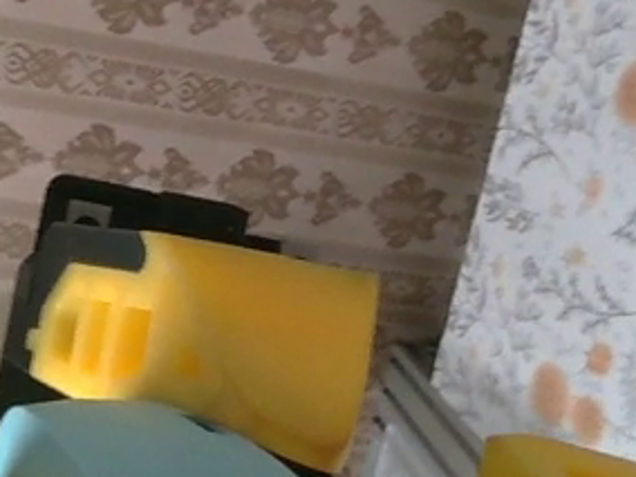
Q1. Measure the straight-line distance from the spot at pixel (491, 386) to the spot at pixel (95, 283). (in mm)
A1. The spot at pixel (491, 386) and the spot at pixel (95, 283) sit about 570 mm from each other.

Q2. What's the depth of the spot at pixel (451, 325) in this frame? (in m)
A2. Along the camera's viewing axis, the spot at pixel (451, 325) is 0.73 m out.

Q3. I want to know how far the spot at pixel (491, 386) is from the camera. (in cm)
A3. The depth of the spot at pixel (491, 386) is 67 cm.

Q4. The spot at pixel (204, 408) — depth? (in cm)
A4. In this image, the depth of the spot at pixel (204, 408) is roughly 10 cm.

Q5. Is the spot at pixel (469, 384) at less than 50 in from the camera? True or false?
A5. true

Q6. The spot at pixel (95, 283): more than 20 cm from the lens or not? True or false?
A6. false

